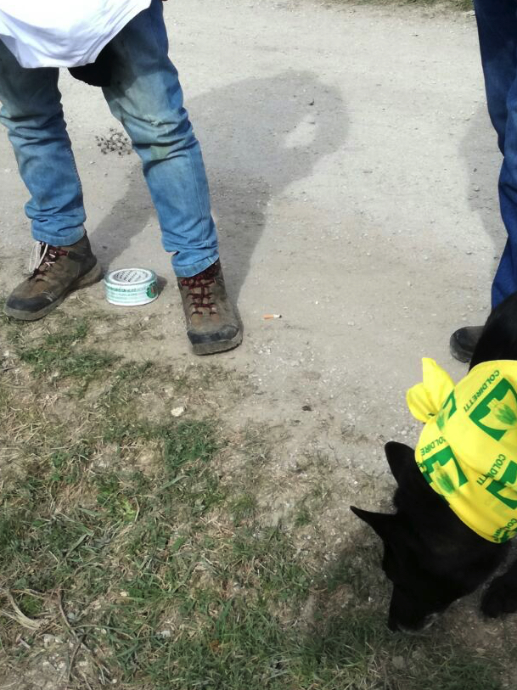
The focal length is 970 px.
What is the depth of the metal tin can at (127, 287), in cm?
416.4
